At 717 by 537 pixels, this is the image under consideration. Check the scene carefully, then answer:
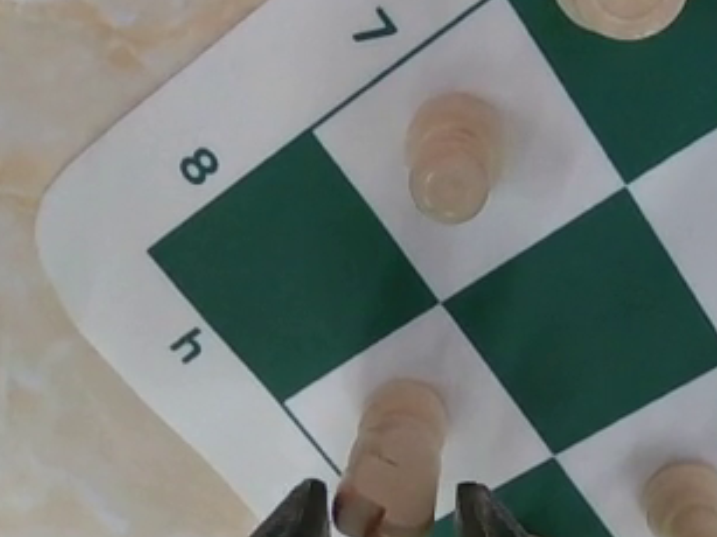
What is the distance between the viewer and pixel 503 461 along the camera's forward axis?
0.557 ft

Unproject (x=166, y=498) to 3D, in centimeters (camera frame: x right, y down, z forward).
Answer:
(-3.9, 4.7, 18.5)

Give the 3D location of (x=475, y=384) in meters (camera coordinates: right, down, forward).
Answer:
(0.021, 0.021, 0.166)

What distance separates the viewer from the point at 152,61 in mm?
157

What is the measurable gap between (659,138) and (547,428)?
0.055 m

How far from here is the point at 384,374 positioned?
0.168 meters

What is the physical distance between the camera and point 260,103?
0.511 feet

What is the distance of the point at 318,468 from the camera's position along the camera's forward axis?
17.6 centimetres

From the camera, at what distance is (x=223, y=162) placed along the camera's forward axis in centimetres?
16.0

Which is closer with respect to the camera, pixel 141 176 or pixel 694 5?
pixel 694 5

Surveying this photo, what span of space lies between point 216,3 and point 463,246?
56mm

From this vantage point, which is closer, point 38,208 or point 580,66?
point 580,66

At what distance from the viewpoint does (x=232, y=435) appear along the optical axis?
17.7cm

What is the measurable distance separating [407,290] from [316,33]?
0.045 meters

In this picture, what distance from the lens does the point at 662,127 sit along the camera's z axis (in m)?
0.147

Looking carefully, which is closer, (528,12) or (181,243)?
(528,12)

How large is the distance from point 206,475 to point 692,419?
0.094 meters

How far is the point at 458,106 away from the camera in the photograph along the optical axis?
0.147 metres

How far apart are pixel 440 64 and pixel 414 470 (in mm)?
65

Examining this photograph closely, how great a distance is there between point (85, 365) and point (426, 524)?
0.249 feet

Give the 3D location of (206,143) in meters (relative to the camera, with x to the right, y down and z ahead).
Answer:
(-0.025, -0.021, 0.159)
